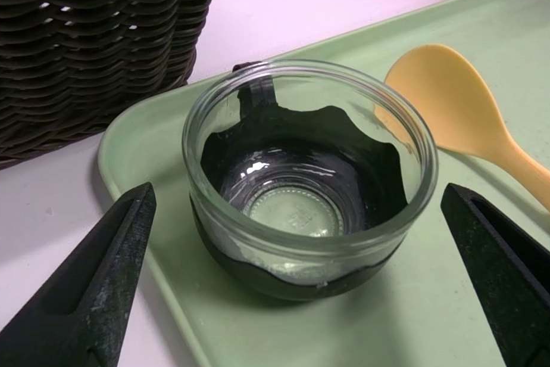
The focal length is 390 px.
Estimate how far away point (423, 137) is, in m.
0.121
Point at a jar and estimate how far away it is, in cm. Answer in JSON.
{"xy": [303, 249], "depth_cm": 9.7}
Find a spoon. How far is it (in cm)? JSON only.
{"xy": [433, 77], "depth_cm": 17.8}
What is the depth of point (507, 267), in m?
0.087
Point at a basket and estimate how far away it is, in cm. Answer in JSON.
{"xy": [20, 66], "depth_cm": 12.5}
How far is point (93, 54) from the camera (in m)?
0.137
